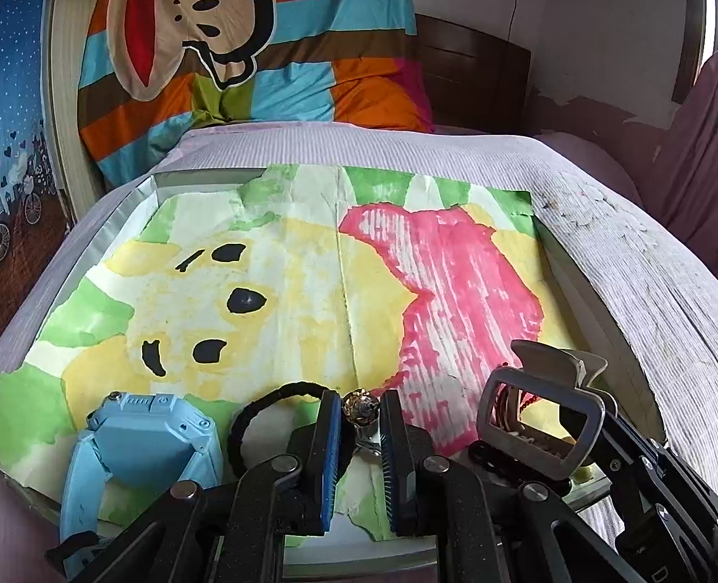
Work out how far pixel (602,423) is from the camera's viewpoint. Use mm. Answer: 97 millimetres
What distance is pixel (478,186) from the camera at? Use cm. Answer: 27.8 centimetres
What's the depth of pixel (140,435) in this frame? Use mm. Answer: 85 millimetres
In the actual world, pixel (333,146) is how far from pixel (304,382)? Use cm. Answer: 27.8 centimetres
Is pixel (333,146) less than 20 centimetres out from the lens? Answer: no
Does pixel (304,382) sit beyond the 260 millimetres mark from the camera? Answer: no
